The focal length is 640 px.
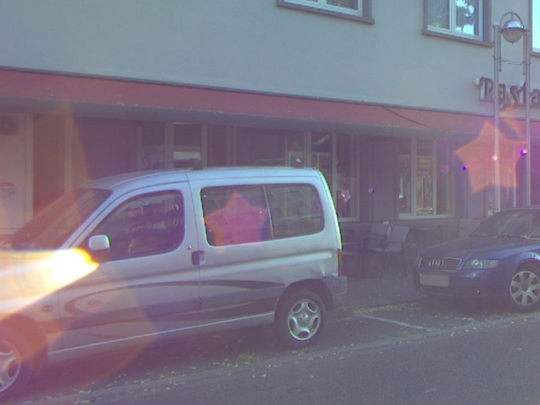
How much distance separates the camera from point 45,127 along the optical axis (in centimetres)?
1468

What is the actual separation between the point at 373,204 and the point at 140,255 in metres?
7.38

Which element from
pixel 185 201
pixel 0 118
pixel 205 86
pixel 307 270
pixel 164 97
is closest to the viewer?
pixel 185 201

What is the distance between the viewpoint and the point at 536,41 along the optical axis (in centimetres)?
1508

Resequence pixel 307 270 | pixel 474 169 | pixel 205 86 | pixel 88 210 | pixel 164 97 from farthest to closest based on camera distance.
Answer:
1. pixel 474 169
2. pixel 205 86
3. pixel 164 97
4. pixel 307 270
5. pixel 88 210

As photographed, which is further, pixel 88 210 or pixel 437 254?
pixel 437 254

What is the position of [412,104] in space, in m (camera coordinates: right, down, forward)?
(2.86, -1.89, 12.61)

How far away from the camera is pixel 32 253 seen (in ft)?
17.7

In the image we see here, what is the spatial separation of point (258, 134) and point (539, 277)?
5350mm

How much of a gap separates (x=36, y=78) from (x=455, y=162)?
830cm

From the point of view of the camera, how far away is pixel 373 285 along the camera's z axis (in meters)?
9.79

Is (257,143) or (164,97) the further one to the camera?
(257,143)

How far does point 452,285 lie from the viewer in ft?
26.4

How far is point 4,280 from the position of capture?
5.23m

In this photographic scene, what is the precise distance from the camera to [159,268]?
572cm

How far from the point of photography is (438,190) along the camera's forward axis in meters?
14.0

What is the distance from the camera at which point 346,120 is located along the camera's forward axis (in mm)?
9769

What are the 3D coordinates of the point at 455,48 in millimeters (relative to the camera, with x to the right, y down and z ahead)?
(4000, -3214, 13343)

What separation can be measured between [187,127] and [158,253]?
10.6 m

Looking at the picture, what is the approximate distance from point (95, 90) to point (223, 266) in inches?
148

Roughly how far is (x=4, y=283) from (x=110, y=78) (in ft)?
17.4

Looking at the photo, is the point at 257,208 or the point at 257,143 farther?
the point at 257,143

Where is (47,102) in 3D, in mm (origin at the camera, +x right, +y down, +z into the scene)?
(-2451, -1095, 7847)
